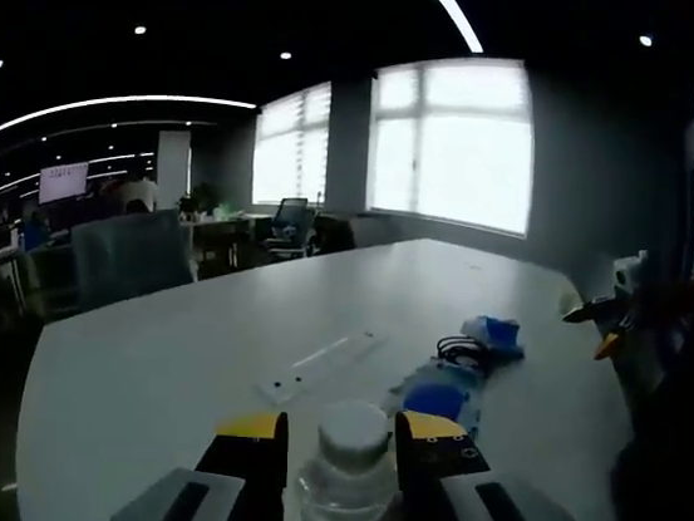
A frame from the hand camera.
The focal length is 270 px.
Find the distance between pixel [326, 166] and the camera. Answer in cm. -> 328 centimeters
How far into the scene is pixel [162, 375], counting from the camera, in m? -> 0.34 meters
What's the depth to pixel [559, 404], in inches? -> 11 inches
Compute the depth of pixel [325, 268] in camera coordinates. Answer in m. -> 0.97 meters
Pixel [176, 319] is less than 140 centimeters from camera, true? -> yes
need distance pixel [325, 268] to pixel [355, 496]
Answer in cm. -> 88 centimeters
